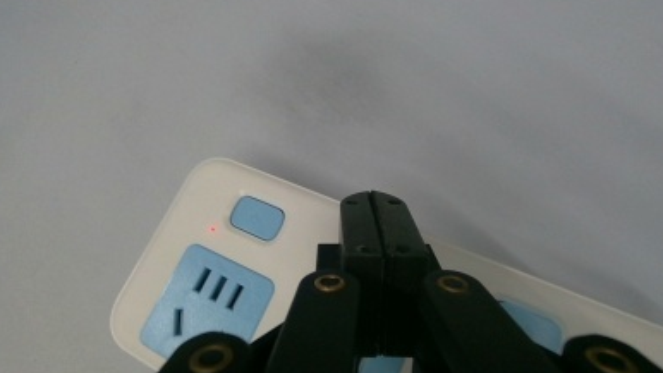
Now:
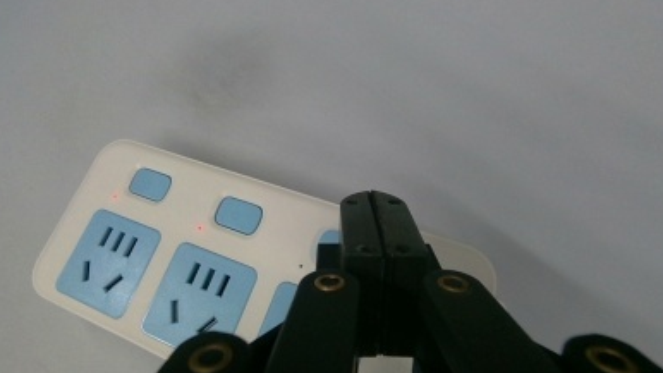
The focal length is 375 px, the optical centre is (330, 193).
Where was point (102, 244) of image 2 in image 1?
[197, 290]
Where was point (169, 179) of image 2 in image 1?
[281, 214]
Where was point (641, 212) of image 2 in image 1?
out of view
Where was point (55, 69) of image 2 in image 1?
[124, 66]
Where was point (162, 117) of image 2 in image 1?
[249, 129]
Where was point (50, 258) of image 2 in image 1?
[132, 301]
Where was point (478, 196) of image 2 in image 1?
[662, 257]
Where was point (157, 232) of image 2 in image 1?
[268, 281]
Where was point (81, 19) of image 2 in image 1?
[153, 11]
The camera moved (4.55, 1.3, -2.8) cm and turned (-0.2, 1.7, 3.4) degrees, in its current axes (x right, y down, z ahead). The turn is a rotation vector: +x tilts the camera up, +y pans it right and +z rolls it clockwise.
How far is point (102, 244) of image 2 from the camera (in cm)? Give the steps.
Match in image 1: (197, 290)
Lens distortion: small
With the camera's turn undone = (197, 290) rotated by (0.2, -1.7, -3.4) degrees = (191, 298)
Shift in x = 191 − 102 = 89 px
Pixels from centre = 191 − 330 = -139 px
Depth = (focal length × move right − pixels from centre × move ahead) / shift = (375 × 4.55 − (-139) × (-2.8)) / 89 = (1706.25 − 389.2) / 89 = 1317.05 / 89 = 14.8 cm
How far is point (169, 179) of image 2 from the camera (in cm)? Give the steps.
Match in image 1: (281, 214)
Lens distortion: small
With the camera's turn undone = (281, 214) rotated by (0.2, -1.7, -3.4) degrees = (271, 216)
Shift in x = 271 − 169 = 102 px
Pixels from centre = 271 − 330 = -59 px
Depth = (focal length × move right − pixels from centre × move ahead) / shift = (375 × 4.55 − (-59) × (-2.8)) / 102 = (1706.25 − 165.2) / 102 = 1541.05 / 102 = 15.1 cm
